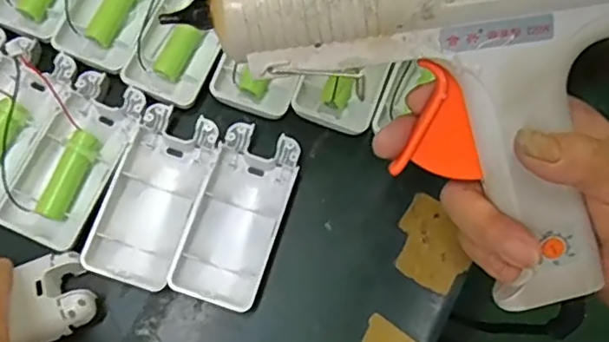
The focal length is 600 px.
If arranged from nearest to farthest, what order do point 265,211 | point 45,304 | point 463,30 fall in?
point 463,30
point 45,304
point 265,211

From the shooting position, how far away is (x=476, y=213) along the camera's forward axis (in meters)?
0.263

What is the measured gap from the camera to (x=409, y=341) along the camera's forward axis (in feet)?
1.011

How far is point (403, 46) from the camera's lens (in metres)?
0.245

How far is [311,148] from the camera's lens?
334mm

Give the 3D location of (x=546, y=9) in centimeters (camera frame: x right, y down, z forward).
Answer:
(9.6, -6.4, 23.7)

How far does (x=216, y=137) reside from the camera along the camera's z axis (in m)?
0.325

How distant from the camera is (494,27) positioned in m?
0.241

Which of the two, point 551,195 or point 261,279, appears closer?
point 551,195

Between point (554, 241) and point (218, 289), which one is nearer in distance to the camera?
point (554, 241)

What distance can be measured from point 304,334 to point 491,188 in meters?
0.122

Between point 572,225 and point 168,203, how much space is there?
200 mm

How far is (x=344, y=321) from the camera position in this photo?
1.028ft

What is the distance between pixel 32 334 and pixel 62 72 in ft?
0.459

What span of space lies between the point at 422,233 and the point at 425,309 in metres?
0.040

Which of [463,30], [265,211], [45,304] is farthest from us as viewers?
[265,211]

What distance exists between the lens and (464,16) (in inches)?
9.36

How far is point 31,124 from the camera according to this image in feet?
1.080

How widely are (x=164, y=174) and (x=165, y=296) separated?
65 millimetres

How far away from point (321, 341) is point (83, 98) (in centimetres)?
18.5

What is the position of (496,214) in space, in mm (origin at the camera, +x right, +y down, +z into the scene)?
(84, 19, 260)

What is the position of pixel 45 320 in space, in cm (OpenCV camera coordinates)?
(-12.4, 7.2, 28.6)

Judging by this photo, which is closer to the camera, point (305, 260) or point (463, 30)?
point (463, 30)
